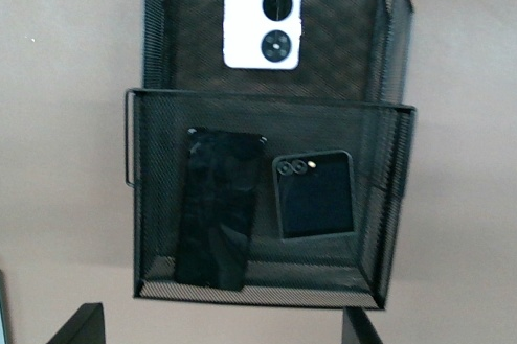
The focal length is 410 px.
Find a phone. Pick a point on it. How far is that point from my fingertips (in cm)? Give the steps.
Where the fingertips would meet: at (227, 316), depth ≈ 16.4 cm
Phone: at (224, 159), depth ≈ 37.8 cm
Forward = object depth - fingertip depth = 37.8 - 16.4 = 21.4 cm
Right of the fingertips ≈ -1.6 cm
Down from the fingertips ≈ -6.9 cm
Distance = √(forward² + right² + down²) = √(21.4² + (-1.6)² + (-6.9)²) = 22.5 cm
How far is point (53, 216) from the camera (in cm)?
52.6
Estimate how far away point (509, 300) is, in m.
0.56
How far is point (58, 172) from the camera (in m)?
0.51
